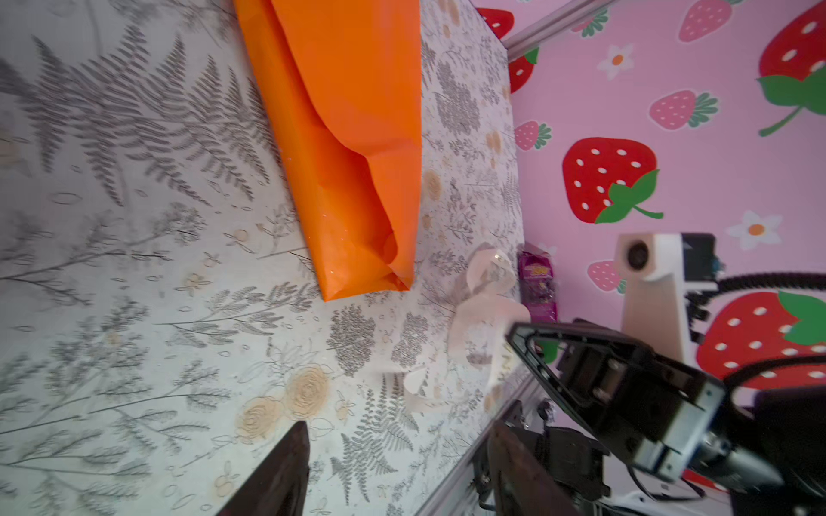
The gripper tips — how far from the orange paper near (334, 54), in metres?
0.245 metres
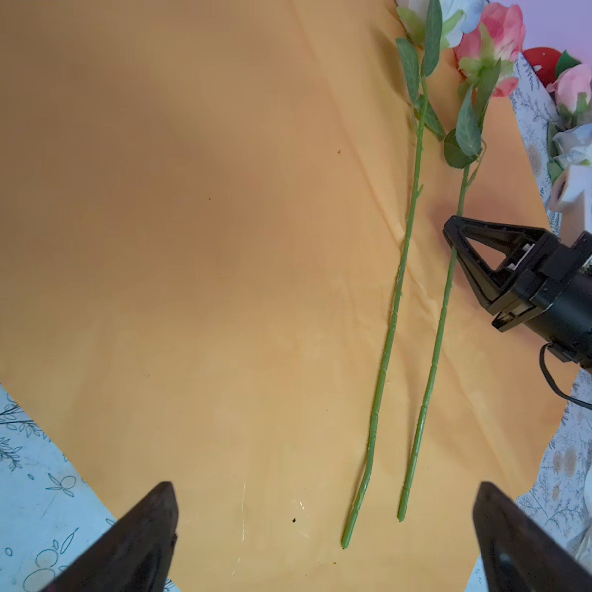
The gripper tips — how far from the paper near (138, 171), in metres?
0.200 metres
